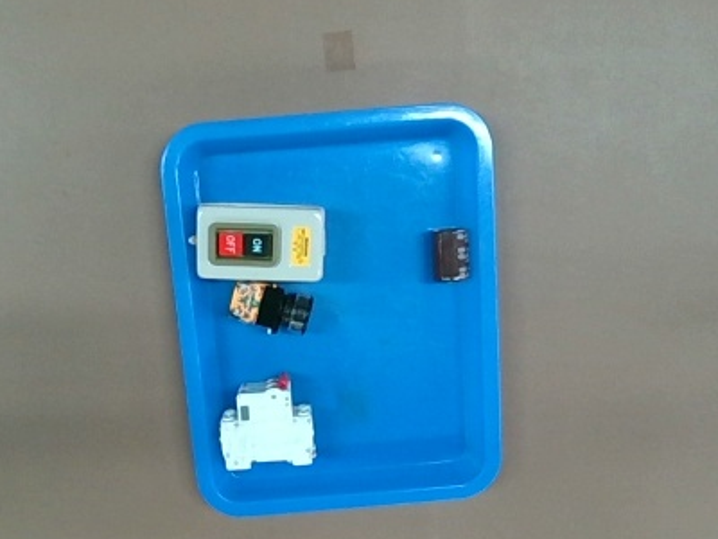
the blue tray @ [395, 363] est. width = 26.2 cm
